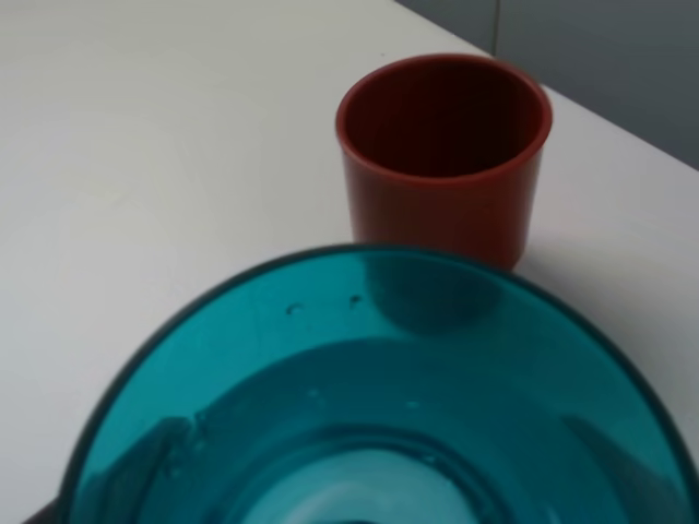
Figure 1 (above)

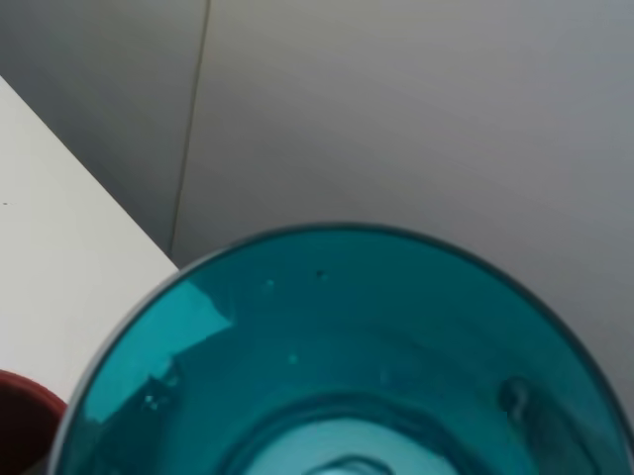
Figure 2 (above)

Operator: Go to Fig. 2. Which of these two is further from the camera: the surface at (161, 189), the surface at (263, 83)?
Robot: The surface at (161, 189).
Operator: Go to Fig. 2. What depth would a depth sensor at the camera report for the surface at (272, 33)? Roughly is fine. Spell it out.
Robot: Thirty-six centimetres.
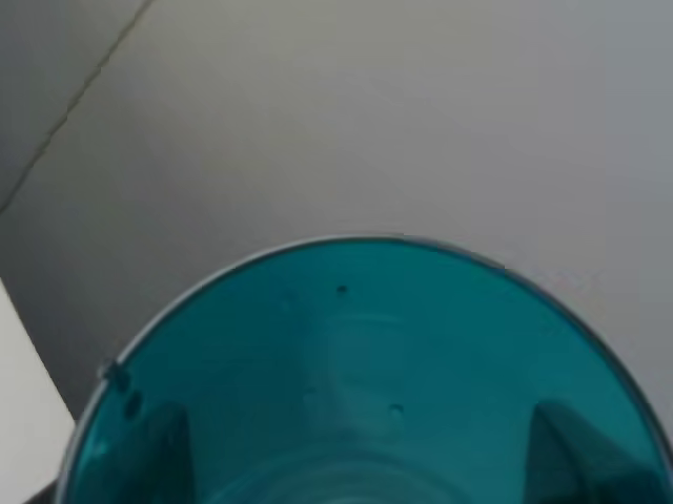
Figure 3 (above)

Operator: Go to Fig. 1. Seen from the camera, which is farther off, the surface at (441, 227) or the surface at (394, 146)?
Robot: The surface at (394, 146).
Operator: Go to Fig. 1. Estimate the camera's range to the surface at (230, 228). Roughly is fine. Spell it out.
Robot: Thirty-five centimetres.
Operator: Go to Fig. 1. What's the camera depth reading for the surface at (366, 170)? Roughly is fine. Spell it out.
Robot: Twenty-five centimetres.
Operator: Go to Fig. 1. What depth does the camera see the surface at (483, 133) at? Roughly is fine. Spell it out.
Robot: Thirty centimetres.
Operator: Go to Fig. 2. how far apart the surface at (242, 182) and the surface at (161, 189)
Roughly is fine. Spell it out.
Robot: Nine centimetres.
